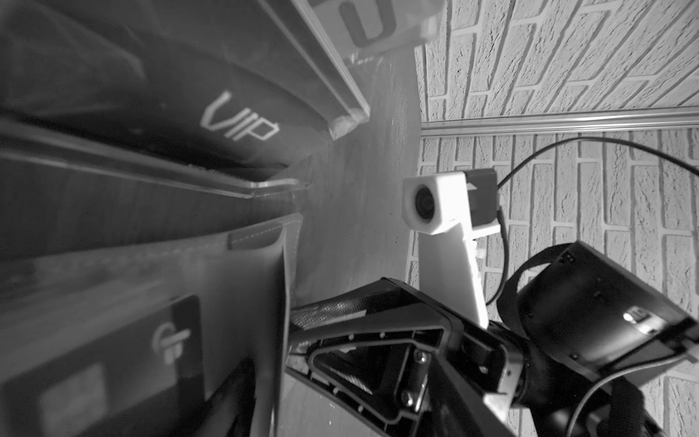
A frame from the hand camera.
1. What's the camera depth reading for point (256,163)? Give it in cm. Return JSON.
{"answer_cm": 8.5}
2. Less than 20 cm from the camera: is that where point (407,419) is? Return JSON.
{"answer": true}
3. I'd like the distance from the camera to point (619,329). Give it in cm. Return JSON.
{"answer_cm": 13.3}
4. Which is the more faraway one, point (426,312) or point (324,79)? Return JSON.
{"answer": "point (426,312)"}
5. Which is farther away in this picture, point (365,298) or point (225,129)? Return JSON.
{"answer": "point (365,298)"}
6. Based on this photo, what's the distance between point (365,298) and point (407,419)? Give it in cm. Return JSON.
{"answer_cm": 5.9}
